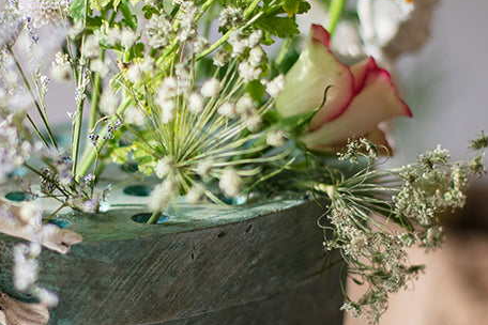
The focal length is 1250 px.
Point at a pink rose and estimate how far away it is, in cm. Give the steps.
Position in the image: (338, 96)
Edge pixels: (287, 72), (410, 115)
Apparent size = sqrt((410 - 287)^2 + (115 - 72)^2) = 130 px
Actual size: about 5.6 cm
Distance from the camera = focal length * actual size / apparent size = 1250 * 5.6 / 130 = 53.8 cm
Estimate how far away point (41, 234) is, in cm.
45.4
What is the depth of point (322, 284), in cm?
56.5
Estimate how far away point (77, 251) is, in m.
0.476
